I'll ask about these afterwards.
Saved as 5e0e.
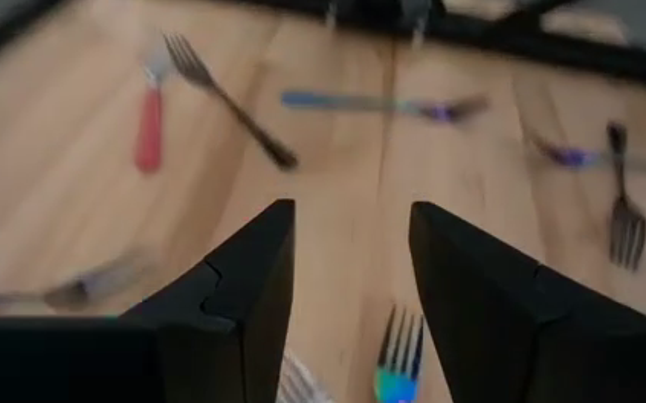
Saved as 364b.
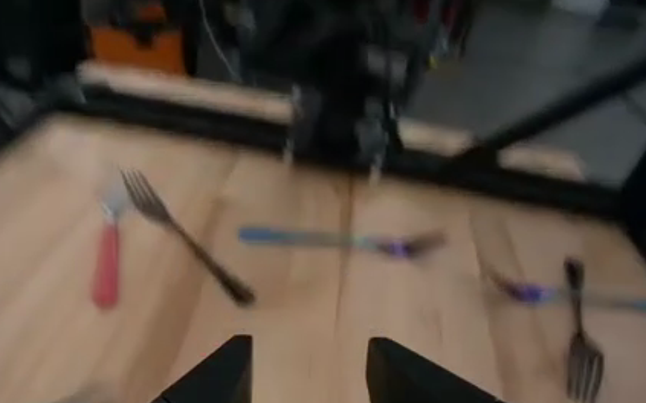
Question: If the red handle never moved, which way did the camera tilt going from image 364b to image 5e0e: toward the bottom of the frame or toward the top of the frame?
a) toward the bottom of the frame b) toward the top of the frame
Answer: a

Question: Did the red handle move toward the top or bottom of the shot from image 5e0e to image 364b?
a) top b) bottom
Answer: b

